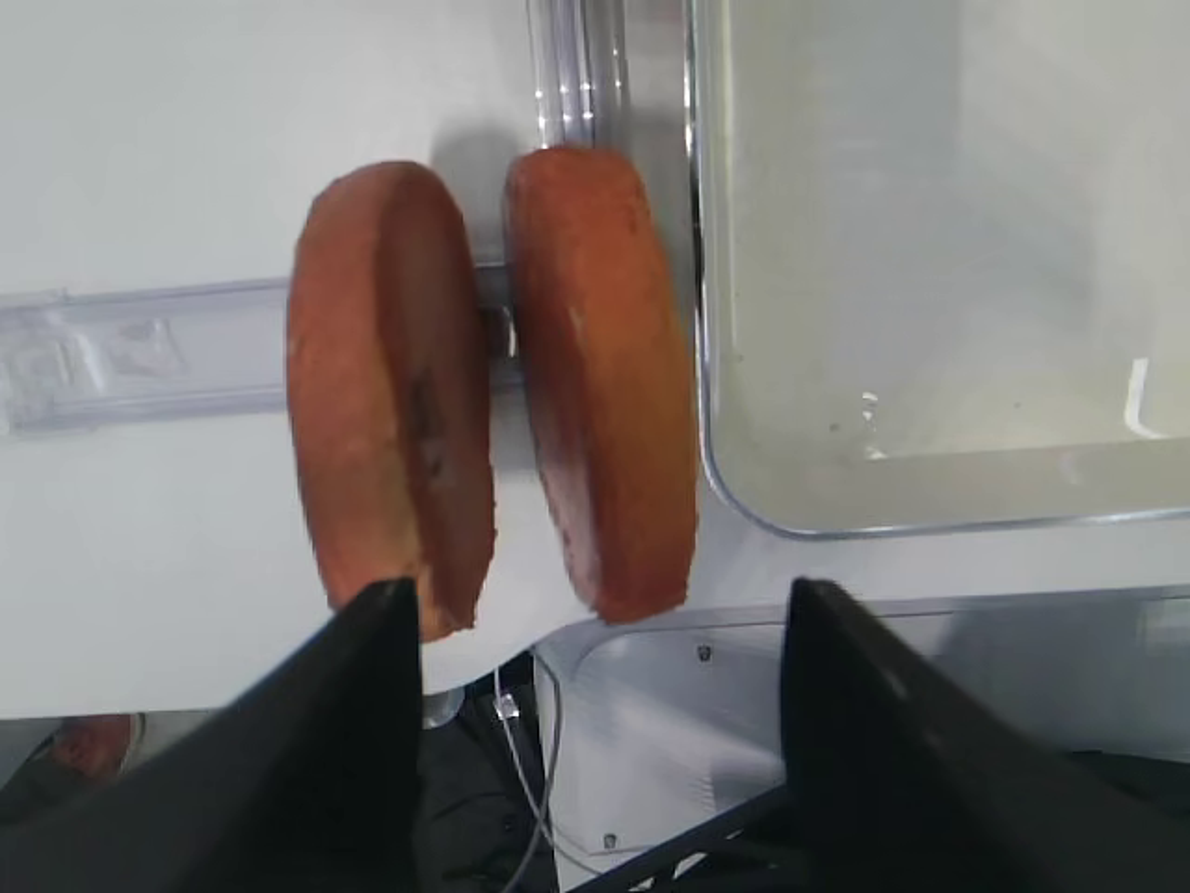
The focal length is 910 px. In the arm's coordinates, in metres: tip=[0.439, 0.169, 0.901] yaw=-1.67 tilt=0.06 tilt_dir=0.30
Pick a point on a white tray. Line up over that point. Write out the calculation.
White tray: pixel (943, 190)
Going straight down, the gripper lands at: (605, 518)
Offset right in the image ≈ 0.082 m
Offset up in the image ≈ 0.043 m
Image right, in the arm's axes = (cos(yaw), sin(yaw)) = (cos(-1.67), sin(-1.67)) = (-0.099, -0.995)
Image up, in the arm's axes = (-sin(yaw), cos(yaw)) = (0.995, -0.099)
Move = offset right · image right + offset up · image up = 0.082 · (-0.099, -0.995) + 0.043 · (0.995, -0.099) = (0.035, -0.086) m
New position = tip + move = (0.439, 0.169) + (0.035, -0.086) = (0.474, 0.083) m
Distance to move = √(0.035² + (-0.086)²) = 0.093 m
Lined up already (within 0.02 m)? 0.093 ≥ 0.02, so no
